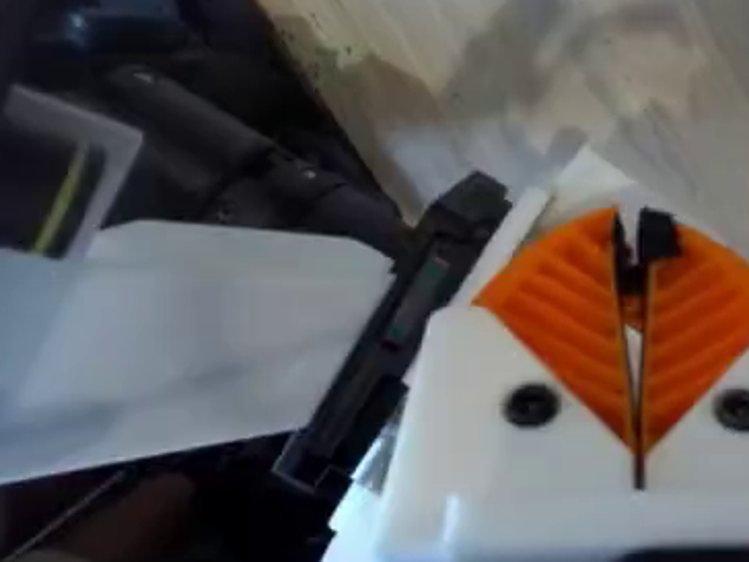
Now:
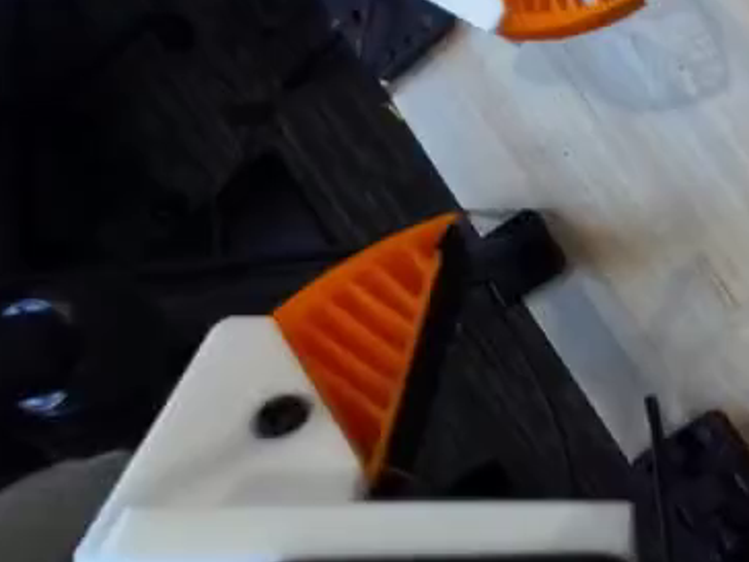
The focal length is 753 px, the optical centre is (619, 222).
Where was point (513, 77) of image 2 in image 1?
hidden
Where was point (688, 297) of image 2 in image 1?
hidden
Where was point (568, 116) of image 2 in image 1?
hidden
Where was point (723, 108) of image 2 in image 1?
hidden
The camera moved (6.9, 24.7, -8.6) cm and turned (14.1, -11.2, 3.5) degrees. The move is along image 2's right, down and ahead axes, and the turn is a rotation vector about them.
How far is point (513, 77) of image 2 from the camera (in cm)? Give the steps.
Same point in image 1: hidden, so can't triangulate
Estimated depth: about 50.8 cm
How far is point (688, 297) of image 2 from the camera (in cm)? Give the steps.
Same point in image 1: hidden, so can't triangulate
Estimated depth: about 47.0 cm
